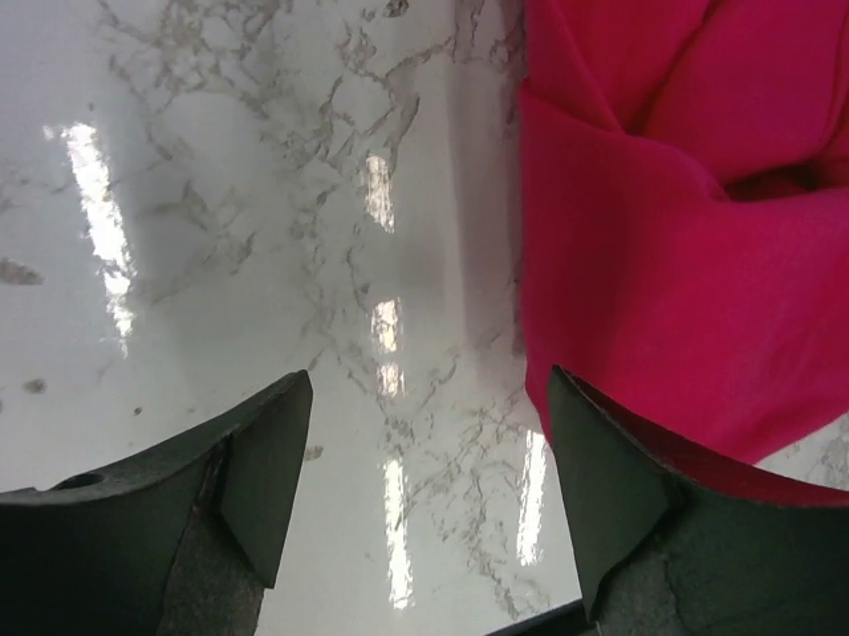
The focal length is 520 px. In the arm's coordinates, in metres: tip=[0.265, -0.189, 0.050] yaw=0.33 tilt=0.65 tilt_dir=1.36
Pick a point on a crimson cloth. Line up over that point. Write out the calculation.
Crimson cloth: pixel (685, 122)
Spot straight below the gripper: (384, 338)
Error right in the image ≈ 0.094 m
Error up in the image ≈ 0.071 m
Image right, in the arm's axes = (cos(yaw), sin(yaw)) = (cos(0.33), sin(0.33)) = (0.946, 0.324)
Image up, in the arm's axes = (-sin(yaw), cos(yaw)) = (-0.324, 0.946)
Move = error right × image right + error up × image up = 0.094 × (0.946, 0.324) + 0.071 × (-0.324, 0.946) = (0.066, 0.098) m
New position = tip + move = (0.265, -0.189) + (0.066, 0.098) = (0.331, -0.091) m
Distance to move = √(0.066² + 0.098²) = 0.118 m
Lined up already (within 0.02 m)? 0.118 ≥ 0.02, so no
